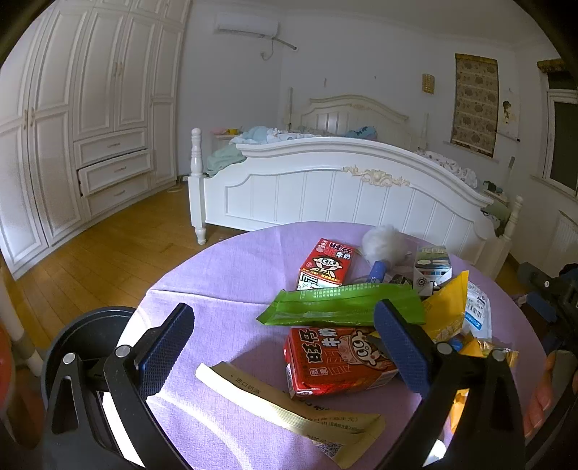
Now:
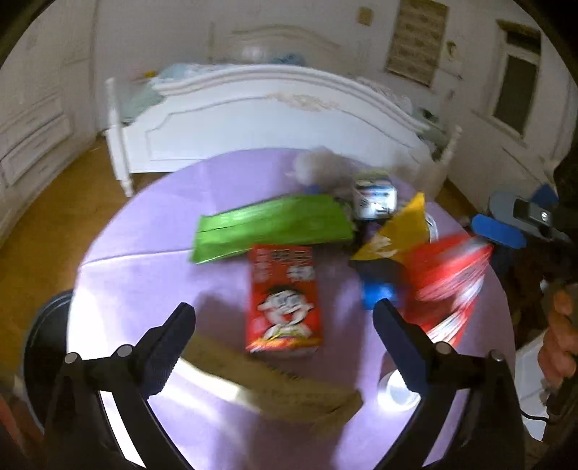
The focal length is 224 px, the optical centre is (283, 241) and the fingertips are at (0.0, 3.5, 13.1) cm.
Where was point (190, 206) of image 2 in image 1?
[261, 266]
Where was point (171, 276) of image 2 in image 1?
[235, 323]
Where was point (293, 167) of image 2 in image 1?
[361, 244]
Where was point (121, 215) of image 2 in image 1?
[192, 259]
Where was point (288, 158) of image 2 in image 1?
[357, 235]
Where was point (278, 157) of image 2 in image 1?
[348, 233]
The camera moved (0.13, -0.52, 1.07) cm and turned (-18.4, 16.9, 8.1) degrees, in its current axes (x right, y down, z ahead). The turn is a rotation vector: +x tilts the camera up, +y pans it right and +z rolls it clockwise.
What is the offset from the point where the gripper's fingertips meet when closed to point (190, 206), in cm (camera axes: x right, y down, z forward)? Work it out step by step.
Match in image 1: (261, 266)
Lens distortion: small
Corrected for the turn = (261, 266) rotated by (18.4, -16.9, -8.1) degrees = (188, 200)
Parallax in y = 200 - 206 = -6 px, too small to triangulate
Depth by eye: about 19.5 cm
Right of the camera: about -8.7 cm
Down from the camera: about -3.2 cm
From the fingertips = (right, down, depth) - fingertips = (-8.7, -3.2, 19.5) - (0.0, 3.5, 13.1) = (-8.7, -6.7, 6.4) cm
Would the fingertips close on that exact spot? no
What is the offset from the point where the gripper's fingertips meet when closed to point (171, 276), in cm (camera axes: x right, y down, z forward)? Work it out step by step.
Match in image 1: (235, 323)
Lens distortion: too large to triangulate
Depth by eye: about 14.3 cm
Right of the camera: about -8.0 cm
Down from the camera: about 2.5 cm
From the fingertips = (right, down, depth) - fingertips = (-8.0, 2.5, 14.3) - (0.0, 3.5, 13.1) = (-8.0, -1.0, 1.2) cm
Would the fingertips close on that exact spot? no
